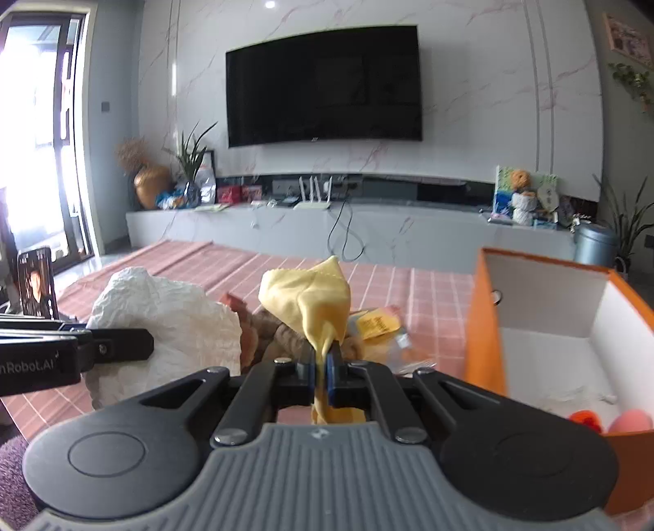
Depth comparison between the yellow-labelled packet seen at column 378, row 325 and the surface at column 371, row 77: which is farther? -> the surface at column 371, row 77
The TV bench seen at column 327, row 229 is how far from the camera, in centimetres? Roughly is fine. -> 161 centimetres
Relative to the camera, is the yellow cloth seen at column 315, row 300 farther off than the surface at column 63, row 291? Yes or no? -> no
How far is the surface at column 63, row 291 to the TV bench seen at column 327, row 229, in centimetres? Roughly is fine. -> 129 centimetres
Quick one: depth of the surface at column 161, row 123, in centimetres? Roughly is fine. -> 198 centimetres
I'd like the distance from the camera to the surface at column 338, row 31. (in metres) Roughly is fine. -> 1.29 metres
